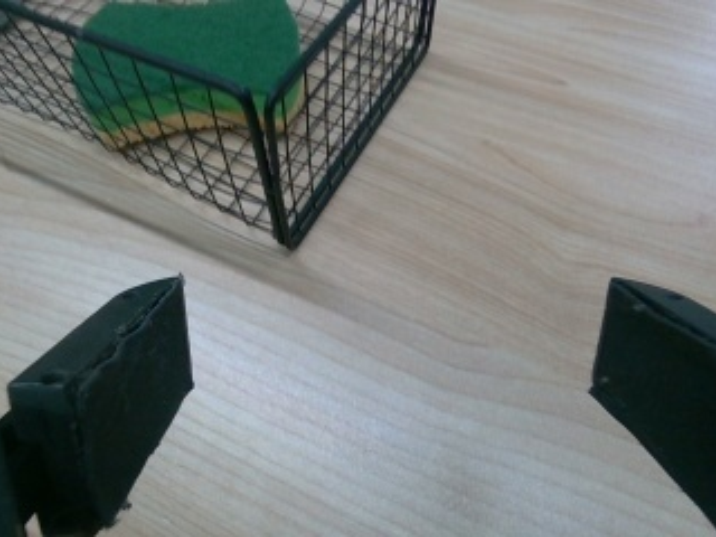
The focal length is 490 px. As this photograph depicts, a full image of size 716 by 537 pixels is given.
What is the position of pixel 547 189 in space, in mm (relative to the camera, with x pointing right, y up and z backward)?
(82, 34, -212)

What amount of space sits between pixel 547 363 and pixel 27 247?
207mm

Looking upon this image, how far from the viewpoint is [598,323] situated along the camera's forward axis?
0.592 feet

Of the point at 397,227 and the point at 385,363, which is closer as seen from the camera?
the point at 385,363

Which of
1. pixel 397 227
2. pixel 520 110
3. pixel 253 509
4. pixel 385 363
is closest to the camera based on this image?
pixel 253 509

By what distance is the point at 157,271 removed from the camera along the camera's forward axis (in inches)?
7.43

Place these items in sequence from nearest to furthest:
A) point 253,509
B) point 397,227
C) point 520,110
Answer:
1. point 253,509
2. point 397,227
3. point 520,110

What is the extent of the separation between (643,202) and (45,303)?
0.246 metres

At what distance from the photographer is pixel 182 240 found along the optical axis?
0.196m

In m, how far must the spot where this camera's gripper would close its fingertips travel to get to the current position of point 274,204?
0.074

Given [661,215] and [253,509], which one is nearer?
[253,509]

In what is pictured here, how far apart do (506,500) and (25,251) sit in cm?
20.1

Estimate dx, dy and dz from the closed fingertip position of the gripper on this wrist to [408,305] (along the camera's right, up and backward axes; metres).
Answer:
(0.012, -0.005, -0.071)

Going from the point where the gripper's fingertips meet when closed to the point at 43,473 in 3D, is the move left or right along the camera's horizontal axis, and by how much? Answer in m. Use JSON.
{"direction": "left", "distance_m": 0.046}

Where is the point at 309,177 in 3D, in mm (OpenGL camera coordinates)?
(-21, 40, -212)

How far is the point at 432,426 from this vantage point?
16.1cm

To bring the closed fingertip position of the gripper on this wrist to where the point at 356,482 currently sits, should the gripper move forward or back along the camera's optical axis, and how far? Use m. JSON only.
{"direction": "forward", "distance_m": 0.040}

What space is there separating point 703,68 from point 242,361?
27.2 centimetres

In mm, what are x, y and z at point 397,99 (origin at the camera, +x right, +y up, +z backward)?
(19, 83, -239)

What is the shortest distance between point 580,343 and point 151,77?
20.5 cm

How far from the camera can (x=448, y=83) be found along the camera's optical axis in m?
0.245

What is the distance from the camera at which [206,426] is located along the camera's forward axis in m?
0.160

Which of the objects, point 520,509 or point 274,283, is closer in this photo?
point 520,509

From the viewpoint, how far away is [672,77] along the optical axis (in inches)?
9.82

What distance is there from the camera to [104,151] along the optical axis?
0.721 feet

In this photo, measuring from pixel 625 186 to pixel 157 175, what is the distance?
8.08 inches

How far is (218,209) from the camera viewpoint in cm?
20.4
